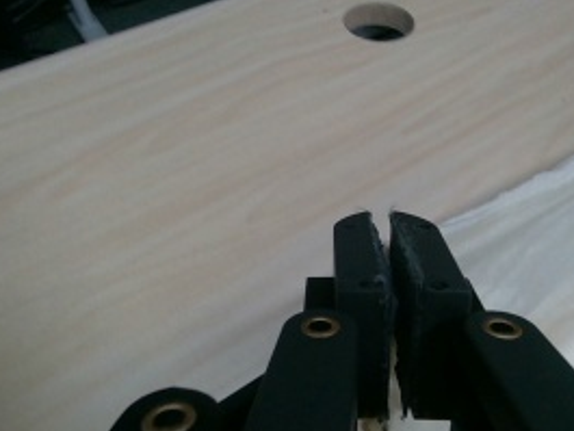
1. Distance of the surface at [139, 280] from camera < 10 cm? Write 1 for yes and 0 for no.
0
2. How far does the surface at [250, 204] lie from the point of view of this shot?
Looking through the camera, the surface at [250, 204] is about 23.5 cm away.
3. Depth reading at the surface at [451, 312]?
The surface at [451, 312] sits 7.4 cm from the camera.
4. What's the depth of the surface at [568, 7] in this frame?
The estimated depth of the surface at [568, 7] from the camera is 32.1 cm.
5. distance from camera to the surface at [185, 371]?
As far as I can tell, the surface at [185, 371] is 18.8 cm from the camera.
